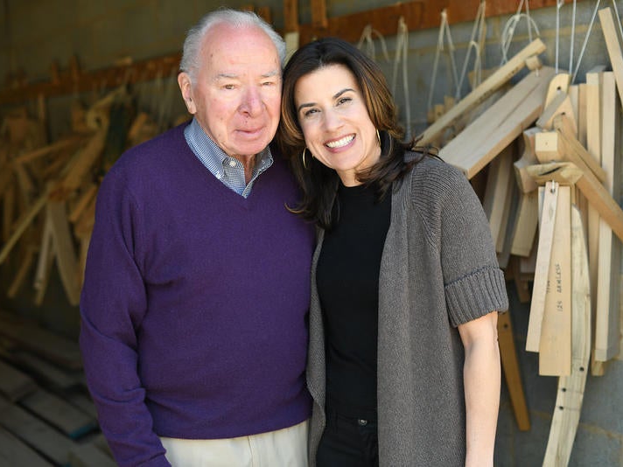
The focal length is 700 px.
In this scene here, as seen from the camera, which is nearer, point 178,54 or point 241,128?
point 241,128

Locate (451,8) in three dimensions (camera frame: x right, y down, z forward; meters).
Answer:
(0.47, -0.75, 2.36)

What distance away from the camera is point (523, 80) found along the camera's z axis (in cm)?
211

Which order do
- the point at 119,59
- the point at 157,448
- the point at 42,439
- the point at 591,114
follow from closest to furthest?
the point at 157,448, the point at 591,114, the point at 42,439, the point at 119,59

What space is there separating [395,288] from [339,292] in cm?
17

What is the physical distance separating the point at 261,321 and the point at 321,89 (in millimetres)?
560

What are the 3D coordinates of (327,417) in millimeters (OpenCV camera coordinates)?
(39, 448, 1711)

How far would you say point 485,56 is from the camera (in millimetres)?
2313

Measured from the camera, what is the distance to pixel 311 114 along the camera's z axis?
1657 mm

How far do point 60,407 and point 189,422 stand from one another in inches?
101

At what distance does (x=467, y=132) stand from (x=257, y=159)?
0.66m

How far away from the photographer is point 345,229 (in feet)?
5.55

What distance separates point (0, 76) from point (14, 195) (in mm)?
1199

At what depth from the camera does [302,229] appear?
5.80ft

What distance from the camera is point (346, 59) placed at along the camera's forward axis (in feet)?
5.26

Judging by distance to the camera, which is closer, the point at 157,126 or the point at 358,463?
the point at 358,463

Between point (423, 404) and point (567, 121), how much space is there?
35.6 inches

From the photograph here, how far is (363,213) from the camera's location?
166 cm

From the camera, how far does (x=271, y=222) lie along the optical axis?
173 cm

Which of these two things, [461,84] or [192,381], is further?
[461,84]

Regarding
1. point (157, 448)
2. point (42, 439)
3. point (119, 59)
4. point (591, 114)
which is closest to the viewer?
point (157, 448)

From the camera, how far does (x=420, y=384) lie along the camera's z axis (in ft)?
5.09

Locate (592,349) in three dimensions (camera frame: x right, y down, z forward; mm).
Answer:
(803, 331, 2015)
